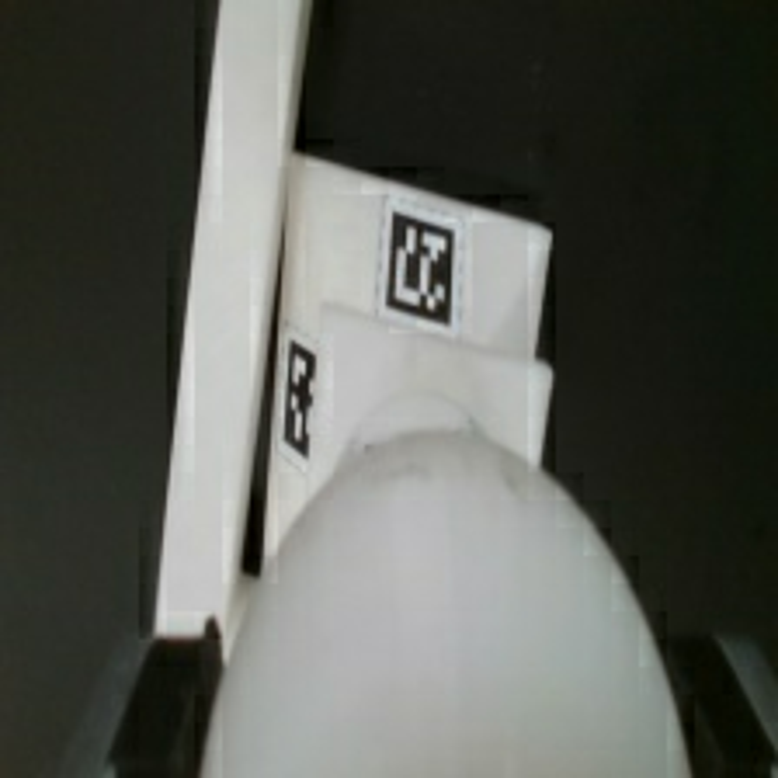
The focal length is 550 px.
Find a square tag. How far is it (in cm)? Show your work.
Location: (418, 276)
Opposite edges: (380, 263), (459, 267)
Apparent size = sqrt((459 - 380)^2 + (267 - 263)^2) = 79 px
Actual size ≈ 2.6 cm
Depth = focal length * actual size / apparent size = 550 * 2.6 / 79 = 18.1 cm
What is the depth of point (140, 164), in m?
0.176
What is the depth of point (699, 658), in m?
0.080
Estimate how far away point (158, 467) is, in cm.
19.1
